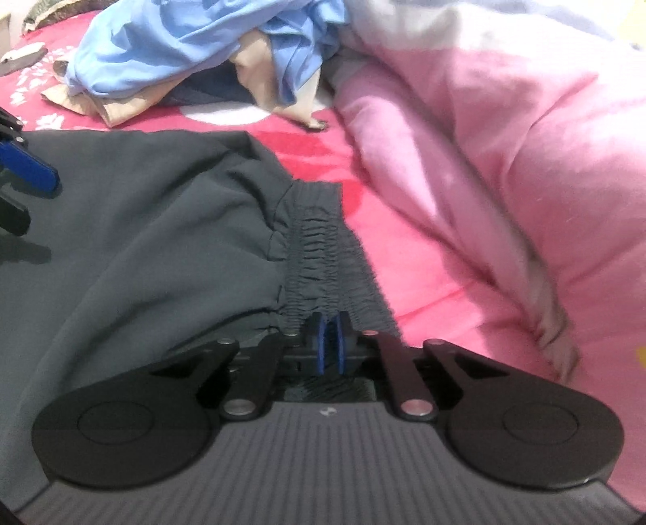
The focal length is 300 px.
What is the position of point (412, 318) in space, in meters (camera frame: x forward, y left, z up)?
(0.205, -0.059, -0.041)

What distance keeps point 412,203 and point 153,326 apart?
199 mm

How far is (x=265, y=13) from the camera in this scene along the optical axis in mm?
190

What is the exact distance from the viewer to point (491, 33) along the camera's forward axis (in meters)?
0.145

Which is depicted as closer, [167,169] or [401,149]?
[167,169]

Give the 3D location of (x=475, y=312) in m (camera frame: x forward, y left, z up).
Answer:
(0.205, -0.110, -0.040)

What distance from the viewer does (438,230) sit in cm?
22.0

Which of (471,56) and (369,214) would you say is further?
(369,214)

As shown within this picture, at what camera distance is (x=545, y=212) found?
137 mm

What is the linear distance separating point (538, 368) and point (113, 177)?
323 millimetres

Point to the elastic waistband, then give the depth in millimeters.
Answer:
(327, 258), 153 millimeters

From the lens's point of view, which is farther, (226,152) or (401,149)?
(401,149)

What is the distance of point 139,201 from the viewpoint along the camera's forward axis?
0.148 meters

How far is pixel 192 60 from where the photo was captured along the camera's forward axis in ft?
0.628

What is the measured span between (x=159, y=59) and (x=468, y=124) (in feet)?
0.814

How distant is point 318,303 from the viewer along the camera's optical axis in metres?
0.142

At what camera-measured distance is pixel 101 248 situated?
13.2cm

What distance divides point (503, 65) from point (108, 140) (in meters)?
0.257
